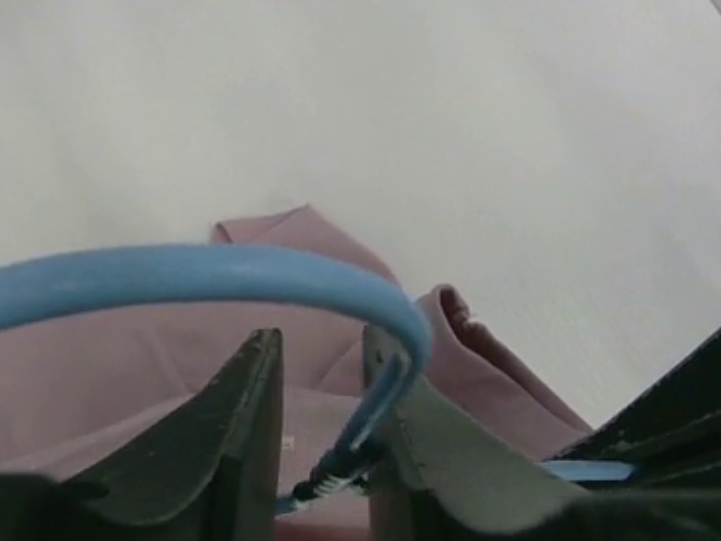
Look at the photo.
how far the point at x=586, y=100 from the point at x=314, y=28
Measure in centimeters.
Roughly 20.9 cm.
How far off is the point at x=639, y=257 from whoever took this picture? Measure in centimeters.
Its depth is about 54.3 cm.
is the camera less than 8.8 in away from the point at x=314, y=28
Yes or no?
No
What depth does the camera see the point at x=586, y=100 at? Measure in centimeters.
Estimated at 57.5 cm.
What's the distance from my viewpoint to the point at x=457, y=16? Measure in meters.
Maybe 0.571 m.
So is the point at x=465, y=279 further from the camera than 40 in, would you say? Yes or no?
No
